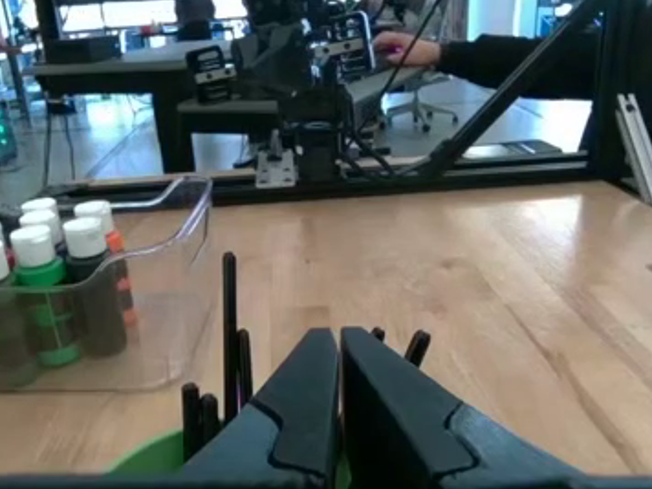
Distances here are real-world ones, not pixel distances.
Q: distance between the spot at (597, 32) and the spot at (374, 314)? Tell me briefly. About 51.4 cm, straight-line.
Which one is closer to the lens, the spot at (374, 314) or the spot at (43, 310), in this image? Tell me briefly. The spot at (43, 310), I think.
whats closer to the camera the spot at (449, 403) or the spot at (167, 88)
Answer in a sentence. The spot at (449, 403) is nearer the lens.
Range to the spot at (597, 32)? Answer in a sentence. I'd say 75.7 cm.
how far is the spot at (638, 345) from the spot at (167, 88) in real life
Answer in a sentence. I get 98.9 cm.
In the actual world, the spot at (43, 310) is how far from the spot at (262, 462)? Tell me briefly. approx 35.9 cm
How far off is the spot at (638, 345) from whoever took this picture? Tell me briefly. Somewhere near 42.7 cm.
